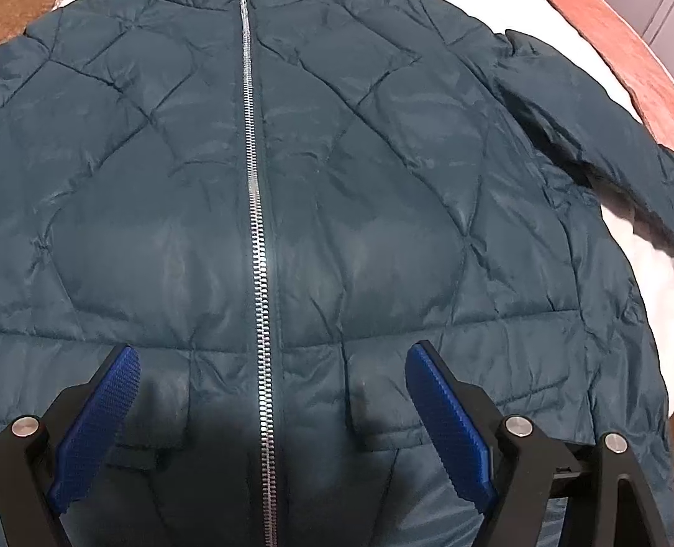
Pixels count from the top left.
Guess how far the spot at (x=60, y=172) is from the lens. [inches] 6.7
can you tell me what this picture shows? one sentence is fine a dark blue-green quilted jacket with a silver zipper is laid out flat on a white surface, with two black gripper fingers with blue pads reaching in from the bottom.
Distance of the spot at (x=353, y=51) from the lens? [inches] 10.0
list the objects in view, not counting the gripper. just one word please jacket
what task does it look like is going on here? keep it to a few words handling a jacket, maybe folding it
